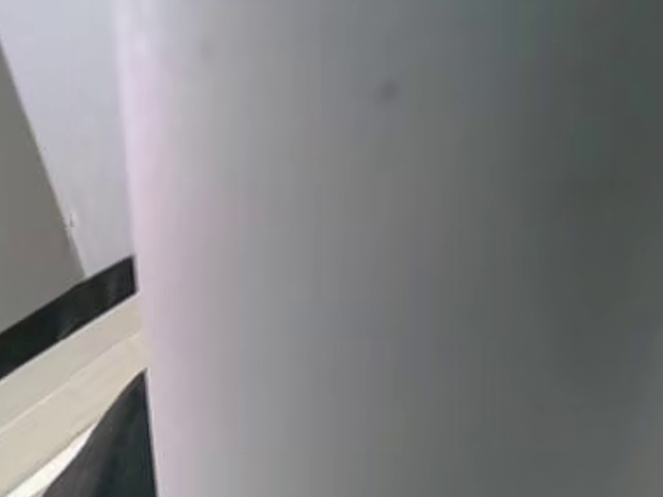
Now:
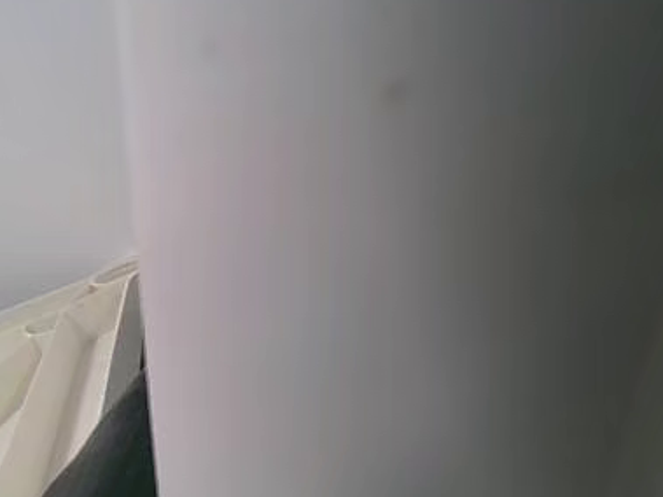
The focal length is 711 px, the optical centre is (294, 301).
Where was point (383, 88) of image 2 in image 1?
moved
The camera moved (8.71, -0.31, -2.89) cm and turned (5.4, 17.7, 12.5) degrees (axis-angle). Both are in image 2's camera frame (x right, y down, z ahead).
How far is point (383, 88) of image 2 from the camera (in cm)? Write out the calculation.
Match in image 1: it moved, so can't triangulate
Depth ≈ 4.5 cm
